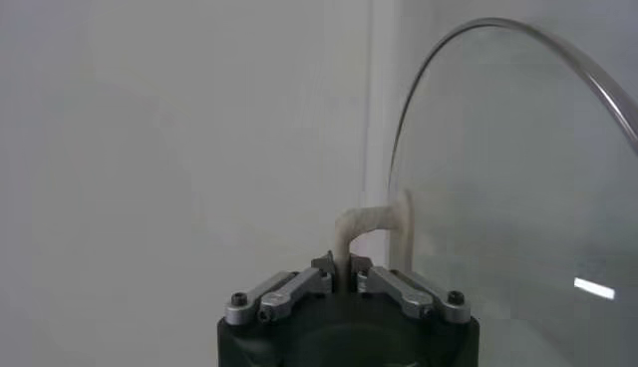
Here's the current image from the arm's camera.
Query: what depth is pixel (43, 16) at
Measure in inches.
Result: 20.8
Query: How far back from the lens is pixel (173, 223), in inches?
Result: 22.5
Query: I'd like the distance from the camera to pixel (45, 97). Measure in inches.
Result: 21.2
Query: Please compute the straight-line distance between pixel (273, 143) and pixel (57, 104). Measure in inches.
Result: 14.3
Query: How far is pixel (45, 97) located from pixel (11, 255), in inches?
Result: 10.8
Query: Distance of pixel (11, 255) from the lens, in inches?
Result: 21.8
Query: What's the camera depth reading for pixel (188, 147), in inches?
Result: 22.2
